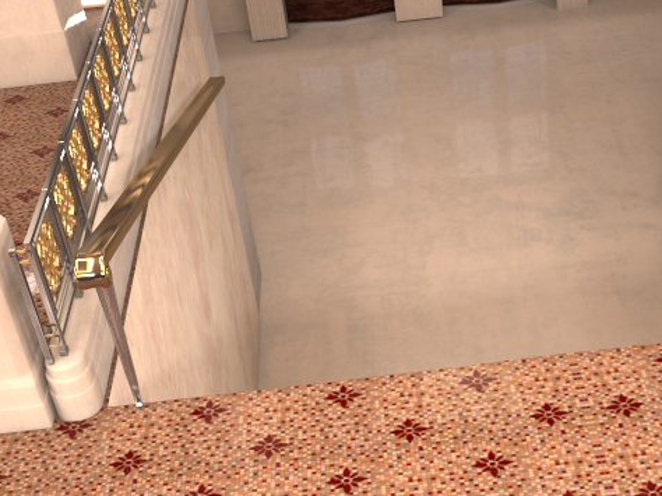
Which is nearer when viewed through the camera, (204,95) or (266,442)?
(266,442)

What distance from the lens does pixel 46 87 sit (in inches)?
331

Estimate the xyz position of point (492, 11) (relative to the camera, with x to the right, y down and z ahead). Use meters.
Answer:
(2.15, -3.07, 16.89)

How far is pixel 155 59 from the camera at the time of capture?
7976 millimetres

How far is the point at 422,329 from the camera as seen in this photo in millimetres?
10776

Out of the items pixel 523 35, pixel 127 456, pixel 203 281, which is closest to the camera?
pixel 127 456

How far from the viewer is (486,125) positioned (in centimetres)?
1405

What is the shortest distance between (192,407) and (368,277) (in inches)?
255

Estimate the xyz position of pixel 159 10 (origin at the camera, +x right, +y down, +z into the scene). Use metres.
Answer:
(-1.11, -1.53, 8.62)

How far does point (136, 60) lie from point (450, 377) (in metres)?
3.47

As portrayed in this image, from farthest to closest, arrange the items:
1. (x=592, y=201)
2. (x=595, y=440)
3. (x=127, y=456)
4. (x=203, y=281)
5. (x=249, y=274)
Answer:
1. (x=592, y=201)
2. (x=249, y=274)
3. (x=203, y=281)
4. (x=127, y=456)
5. (x=595, y=440)

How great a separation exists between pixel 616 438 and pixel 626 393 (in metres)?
0.29

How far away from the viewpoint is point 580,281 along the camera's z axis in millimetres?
11106

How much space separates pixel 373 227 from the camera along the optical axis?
40.7 ft

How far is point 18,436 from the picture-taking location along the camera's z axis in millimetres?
5204

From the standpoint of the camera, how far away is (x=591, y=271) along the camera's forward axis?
442 inches

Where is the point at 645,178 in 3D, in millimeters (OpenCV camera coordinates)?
(3198, -711, 12581)

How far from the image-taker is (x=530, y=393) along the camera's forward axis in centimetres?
500

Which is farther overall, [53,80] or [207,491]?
[53,80]

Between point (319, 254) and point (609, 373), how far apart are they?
7.16m

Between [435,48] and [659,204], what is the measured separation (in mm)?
4853

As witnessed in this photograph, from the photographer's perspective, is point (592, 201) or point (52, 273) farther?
point (592, 201)

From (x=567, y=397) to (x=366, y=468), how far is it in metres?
0.89
